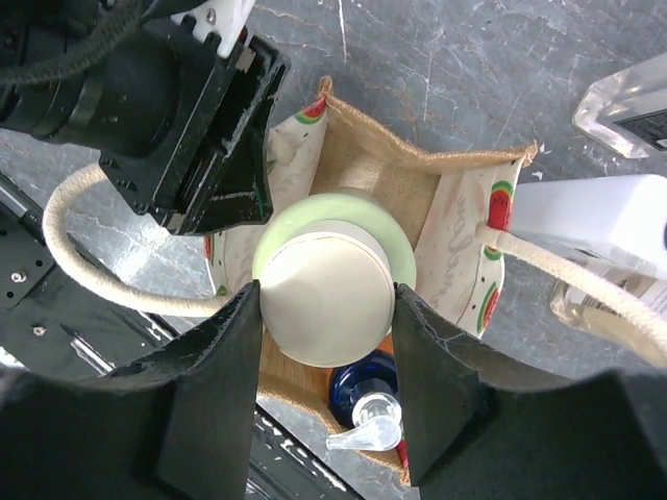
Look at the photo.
How far is the pale cream-capped round bottle at pixel [329, 273] to the blue-topped bottle at pixel [365, 404]? Answer: 5.3 in
At what distance from the camera does the blue-topped bottle at pixel [365, 404] appear? Answer: 9.3 in
If you measured from the camera, how much farther would the surface at [4, 296] be than the surface at [225, 88]? Answer: 7.7 in
